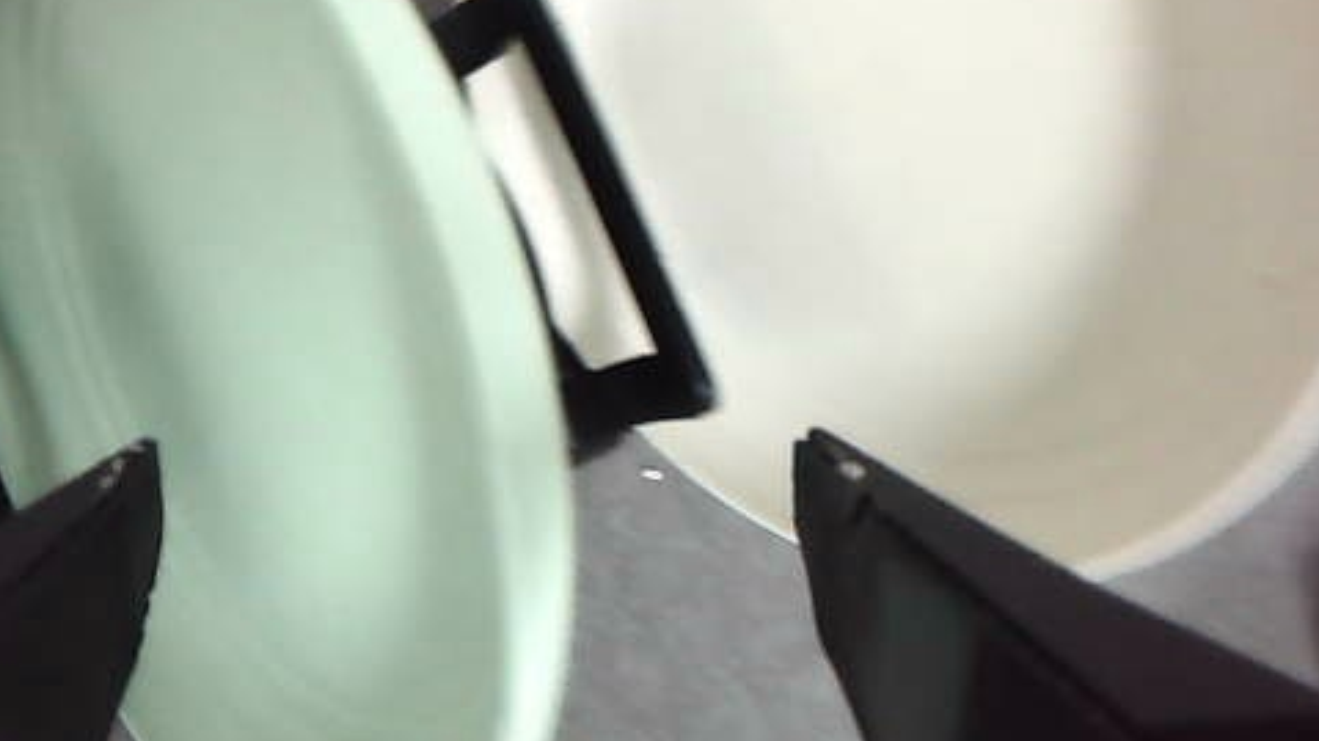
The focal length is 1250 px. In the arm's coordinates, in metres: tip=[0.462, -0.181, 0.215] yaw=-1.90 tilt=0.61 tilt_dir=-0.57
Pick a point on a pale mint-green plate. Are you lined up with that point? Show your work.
Pale mint-green plate: at (218, 221)
Going straight down, the gripper lands at: (468, 526)
Offset right in the picture: about -0.033 m
Offset up in the picture: about 0.052 m
Picture right, in the arm's axes = (cos(yaw), sin(yaw)) = (cos(-1.90), sin(-1.90)) = (-0.323, -0.946)
Picture up, in the arm's axes = (-sin(yaw), cos(yaw)) = (0.946, -0.323)
Move = offset right * picture right + offset up * picture up = -0.033 * (-0.323, -0.946) + 0.052 * (0.946, -0.323) = (0.060, 0.014) m
Target = tip + move = (0.462, -0.181) + (0.060, 0.014) = (0.522, -0.167) m
Length of the move = sqrt(0.060^2 + 0.014^2) = 0.062 m
Lined up (within 0.02 m)? 0.062 >= 0.02, so no
